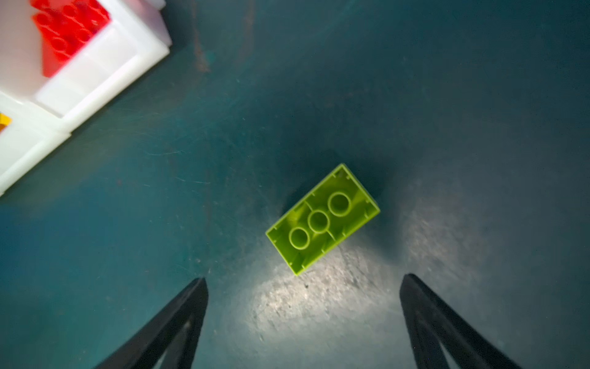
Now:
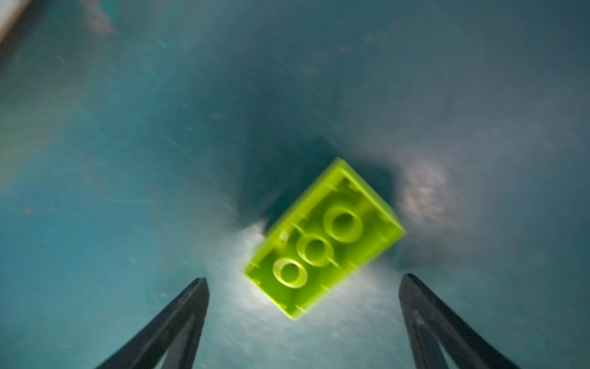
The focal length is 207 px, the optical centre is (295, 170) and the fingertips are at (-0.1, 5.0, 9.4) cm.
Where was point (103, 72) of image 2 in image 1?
[197, 93]
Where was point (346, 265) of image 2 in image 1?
[339, 235]
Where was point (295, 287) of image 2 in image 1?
[301, 249]
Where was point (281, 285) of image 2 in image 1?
[291, 247]
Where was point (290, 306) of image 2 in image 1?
[296, 264]
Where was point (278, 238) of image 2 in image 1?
[295, 212]
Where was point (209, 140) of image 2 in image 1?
[255, 143]
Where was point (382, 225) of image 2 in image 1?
[367, 207]
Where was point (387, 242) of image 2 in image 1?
[368, 218]
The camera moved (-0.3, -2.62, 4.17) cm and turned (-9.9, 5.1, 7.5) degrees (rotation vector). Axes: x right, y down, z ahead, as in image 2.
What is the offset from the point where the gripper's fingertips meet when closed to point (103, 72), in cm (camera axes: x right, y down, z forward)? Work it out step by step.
Match in image 1: (197, 93)
Lens distortion: small
With the camera's turn undone = (197, 93) rotated by (9.9, -5.1, -7.5) degrees = (151, 61)
Parallax in x = 151 − 103 = 48 px
Pixels from centre = 151 − 295 = -144 px
Depth = (focal length × move right − pixels from centre × move ahead) / parallax = (207 × (-0.3) − (-144) × 4.17) / 48 = (-62.1 − (-600.48)) / 48 = 538.38 / 48 = 11.2 cm
Right of the camera ≈ -10.5 cm
Down from the camera ≈ -4.9 cm
From the fingertips = (right, down, depth) − fingertips = (-10.5, -4.9, 11.2) − (-0.1, 5.0, 9.4) = (-10.4, -9.9, 1.8) cm
Between the fingers? no
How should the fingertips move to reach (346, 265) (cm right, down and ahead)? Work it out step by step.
Match in image 1: (339, 235)
Lens distortion: small
With the camera's turn undone = (339, 235) rotated by (9.9, -5.1, -7.5) degrees = (324, 192)
Parallax in y = 192 − 265 = -73 px
Pixels from centre = 192 − 170 = 22 px
Depth = (focal length × move down − pixels from centre × move ahead) / parallax = (207 × (-2.62) − 22 × 4.17) / (-73) = (-542.34 − 91.74) / (-73) = -634.08 / (-73) = 8.7 cm
Right of the camera ≈ 2.1 cm
Down from the camera ≈ 3.8 cm
From the fingertips = (right, down, depth) − fingertips = (2.1, 3.8, 8.7) − (-0.1, 5.0, 9.4) = (2.2, -1.2, -0.7) cm
Between the fingers? maybe
